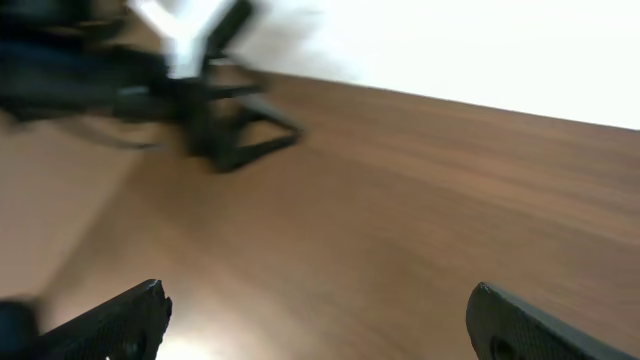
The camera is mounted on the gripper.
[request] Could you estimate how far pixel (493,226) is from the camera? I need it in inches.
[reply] It's roughly 17 in from the lens.
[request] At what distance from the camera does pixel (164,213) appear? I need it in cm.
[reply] 73 cm or so.
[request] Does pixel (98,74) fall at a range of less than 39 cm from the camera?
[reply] Yes.
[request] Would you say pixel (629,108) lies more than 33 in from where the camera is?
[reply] No.
